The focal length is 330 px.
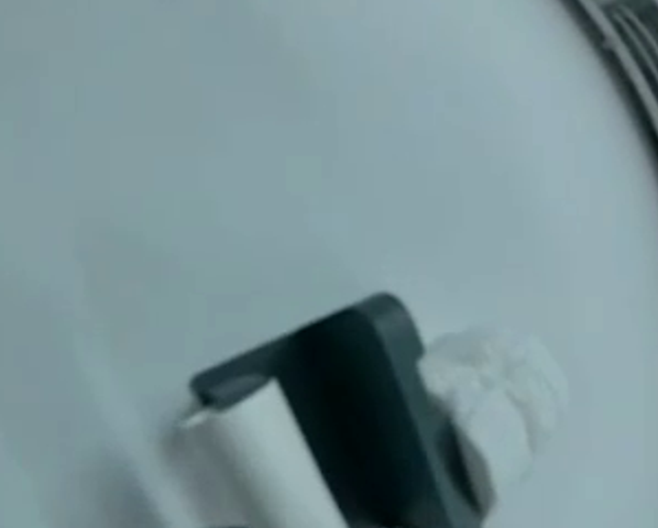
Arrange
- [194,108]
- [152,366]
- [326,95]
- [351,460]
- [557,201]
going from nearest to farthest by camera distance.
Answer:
[152,366], [351,460], [194,108], [326,95], [557,201]

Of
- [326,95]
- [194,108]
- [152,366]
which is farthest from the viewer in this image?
[326,95]

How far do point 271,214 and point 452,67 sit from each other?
33.9 cm

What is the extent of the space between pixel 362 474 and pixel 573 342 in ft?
1.11

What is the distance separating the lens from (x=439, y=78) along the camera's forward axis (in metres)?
0.39

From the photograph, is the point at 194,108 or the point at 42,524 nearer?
the point at 42,524

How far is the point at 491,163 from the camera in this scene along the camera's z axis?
37.6 cm

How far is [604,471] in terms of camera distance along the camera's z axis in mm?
345

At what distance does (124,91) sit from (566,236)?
51.5cm

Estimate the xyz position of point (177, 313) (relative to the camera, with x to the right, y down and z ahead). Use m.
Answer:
(-0.092, 0.027, 0.191)

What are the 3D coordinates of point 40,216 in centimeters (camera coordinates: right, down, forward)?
(-17.7, -4.1, 17.5)

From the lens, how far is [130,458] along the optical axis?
15.0cm

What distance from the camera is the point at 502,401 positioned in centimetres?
15.0

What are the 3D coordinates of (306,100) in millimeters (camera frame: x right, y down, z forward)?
(-18, -140, 286)

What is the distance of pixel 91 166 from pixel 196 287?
11.0 cm

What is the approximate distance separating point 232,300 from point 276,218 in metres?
0.07

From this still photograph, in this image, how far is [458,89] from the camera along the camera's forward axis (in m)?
0.40

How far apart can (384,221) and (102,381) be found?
23.2 centimetres

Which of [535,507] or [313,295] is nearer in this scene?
[313,295]

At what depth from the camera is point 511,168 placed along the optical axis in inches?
15.53

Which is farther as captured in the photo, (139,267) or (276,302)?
(276,302)

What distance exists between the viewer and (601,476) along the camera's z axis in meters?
0.34

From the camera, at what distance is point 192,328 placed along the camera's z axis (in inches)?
7.54
